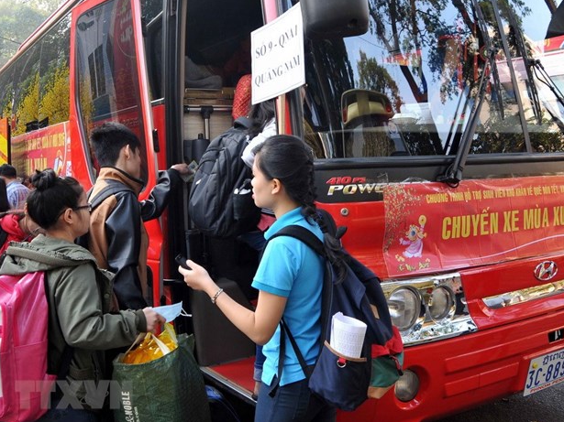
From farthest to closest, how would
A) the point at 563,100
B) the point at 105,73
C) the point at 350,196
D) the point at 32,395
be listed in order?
the point at 105,73 → the point at 563,100 → the point at 350,196 → the point at 32,395

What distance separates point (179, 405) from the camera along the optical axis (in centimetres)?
236

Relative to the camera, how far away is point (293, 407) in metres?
1.92

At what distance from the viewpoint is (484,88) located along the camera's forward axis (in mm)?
2836

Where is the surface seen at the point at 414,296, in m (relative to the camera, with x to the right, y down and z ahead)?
(0.61, 0.39, 2.49)

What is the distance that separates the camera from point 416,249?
101 inches

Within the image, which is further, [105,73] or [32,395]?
[105,73]

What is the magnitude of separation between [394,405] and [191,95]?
2185 millimetres

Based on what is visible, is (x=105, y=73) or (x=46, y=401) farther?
(x=105, y=73)

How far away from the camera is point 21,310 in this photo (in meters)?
2.05

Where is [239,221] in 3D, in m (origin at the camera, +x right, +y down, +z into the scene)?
(-0.21, 0.06, 2.75)

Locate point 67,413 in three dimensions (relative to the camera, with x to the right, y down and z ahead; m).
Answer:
(-0.86, 0.81, 2.19)

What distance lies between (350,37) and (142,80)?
1261 millimetres

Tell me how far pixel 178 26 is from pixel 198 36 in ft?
4.75

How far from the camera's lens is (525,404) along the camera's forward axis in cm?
395

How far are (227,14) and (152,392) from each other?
3.14 metres

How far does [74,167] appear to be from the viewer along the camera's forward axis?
425 cm

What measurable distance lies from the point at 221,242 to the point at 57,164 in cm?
242

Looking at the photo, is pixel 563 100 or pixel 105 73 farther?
pixel 105 73

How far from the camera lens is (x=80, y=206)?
2.30 meters

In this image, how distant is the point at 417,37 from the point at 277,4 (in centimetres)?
76

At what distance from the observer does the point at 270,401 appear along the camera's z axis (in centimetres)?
197

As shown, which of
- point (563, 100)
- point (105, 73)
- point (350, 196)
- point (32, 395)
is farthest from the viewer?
point (105, 73)
